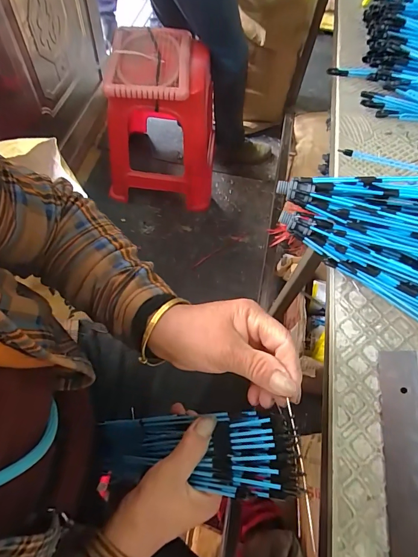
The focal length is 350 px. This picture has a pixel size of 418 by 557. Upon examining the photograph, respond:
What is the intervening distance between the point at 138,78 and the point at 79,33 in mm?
487

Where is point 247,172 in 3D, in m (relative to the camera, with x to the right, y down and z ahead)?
(0.166, -0.457, 1.475)

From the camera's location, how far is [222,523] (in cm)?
89.1

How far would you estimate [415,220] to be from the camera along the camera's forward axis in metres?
0.34

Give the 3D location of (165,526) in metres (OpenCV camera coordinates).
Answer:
(-0.034, 0.192, 0.279)

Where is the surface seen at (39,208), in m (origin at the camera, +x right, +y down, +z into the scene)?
(-0.150, -0.063, 0.306)

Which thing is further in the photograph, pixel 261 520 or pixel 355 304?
pixel 261 520

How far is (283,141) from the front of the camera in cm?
148.8

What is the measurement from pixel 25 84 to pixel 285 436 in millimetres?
1245

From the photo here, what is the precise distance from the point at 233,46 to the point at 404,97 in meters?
0.74

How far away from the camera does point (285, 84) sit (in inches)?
54.63

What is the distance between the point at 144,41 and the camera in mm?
1033

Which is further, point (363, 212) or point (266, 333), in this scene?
point (363, 212)

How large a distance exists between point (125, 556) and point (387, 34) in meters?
0.71

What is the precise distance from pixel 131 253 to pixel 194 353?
0.13m

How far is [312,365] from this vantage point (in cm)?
89.8

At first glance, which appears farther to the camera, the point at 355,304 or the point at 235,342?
the point at 355,304

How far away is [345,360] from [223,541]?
0.76 metres

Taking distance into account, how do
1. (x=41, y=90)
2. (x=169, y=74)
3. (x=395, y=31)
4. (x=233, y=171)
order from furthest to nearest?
(x=233, y=171) → (x=41, y=90) → (x=169, y=74) → (x=395, y=31)

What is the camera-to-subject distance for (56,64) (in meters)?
1.14

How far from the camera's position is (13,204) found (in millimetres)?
277

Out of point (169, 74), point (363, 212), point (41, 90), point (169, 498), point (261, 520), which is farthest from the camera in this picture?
point (41, 90)

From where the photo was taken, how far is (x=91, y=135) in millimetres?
1459
